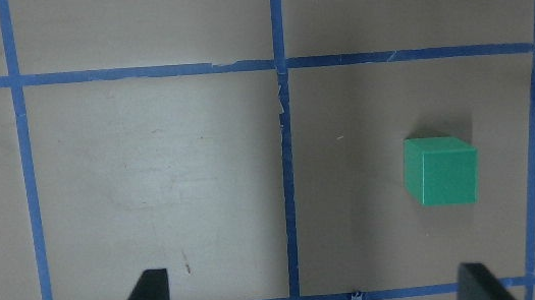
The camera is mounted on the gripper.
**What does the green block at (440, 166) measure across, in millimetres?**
63

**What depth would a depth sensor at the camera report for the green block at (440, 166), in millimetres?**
406

